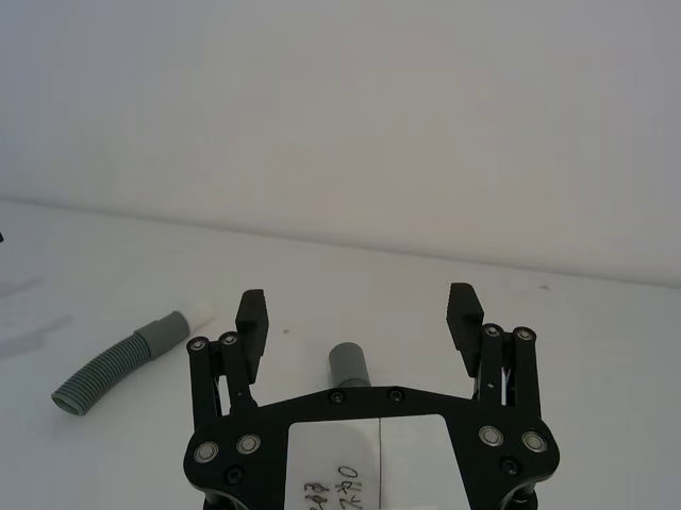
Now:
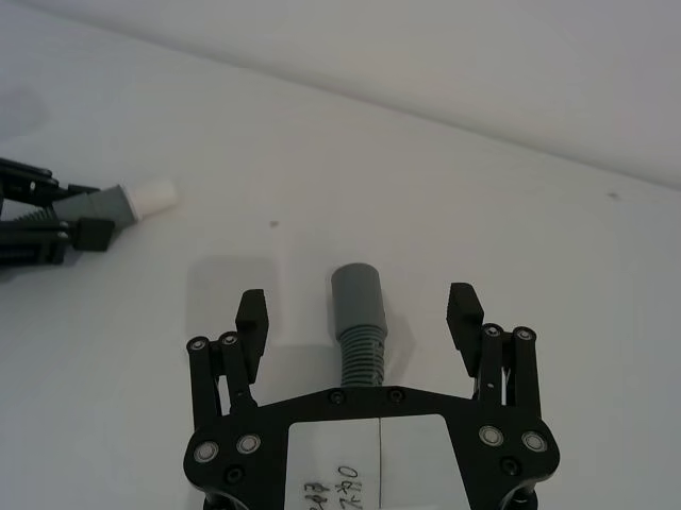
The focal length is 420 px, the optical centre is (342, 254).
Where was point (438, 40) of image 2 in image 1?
[391, 198]
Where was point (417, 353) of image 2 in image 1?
hidden
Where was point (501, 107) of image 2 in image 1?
[446, 236]
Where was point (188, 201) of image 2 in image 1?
[223, 319]
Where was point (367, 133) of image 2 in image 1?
[351, 264]
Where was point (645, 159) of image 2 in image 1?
[563, 260]
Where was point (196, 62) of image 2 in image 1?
[226, 230]
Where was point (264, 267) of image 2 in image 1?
[280, 358]
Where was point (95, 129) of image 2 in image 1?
[156, 279]
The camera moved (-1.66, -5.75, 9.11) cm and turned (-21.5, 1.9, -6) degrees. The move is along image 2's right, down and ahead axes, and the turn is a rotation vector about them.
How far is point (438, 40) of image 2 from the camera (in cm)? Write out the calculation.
In image 1: (391, 198)
Lens distortion: small
With the camera's turn undone = (391, 198) rotated by (21.5, -1.9, 6) degrees = (398, 27)
Disparity in x = 398 - 438 = -40 px
Pixels from centre = 398 - 342 = 56 px
Depth = (focal length * move right - pixels from centre * move ahead) / disparity = (420 * (-1.66) - 56 * 9.11) / (-40) = (-697.2 - 510.16) / (-40) = -1207.36 / (-40) = 30.2 cm
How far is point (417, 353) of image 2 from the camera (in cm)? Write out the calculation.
In image 1: hidden, so can't triangulate
Estimated depth: about 22.7 cm
